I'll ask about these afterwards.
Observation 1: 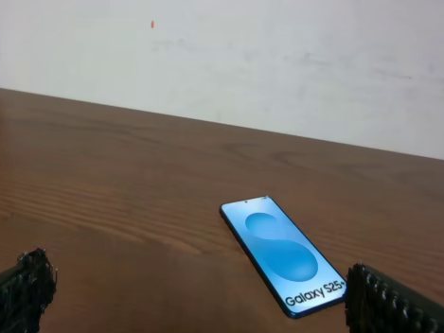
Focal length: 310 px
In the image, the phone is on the right.
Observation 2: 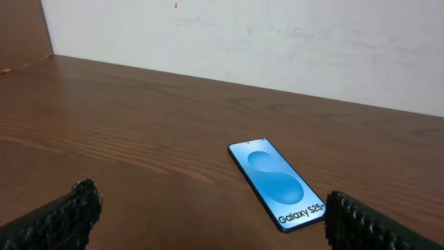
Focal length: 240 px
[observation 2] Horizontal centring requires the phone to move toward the left.
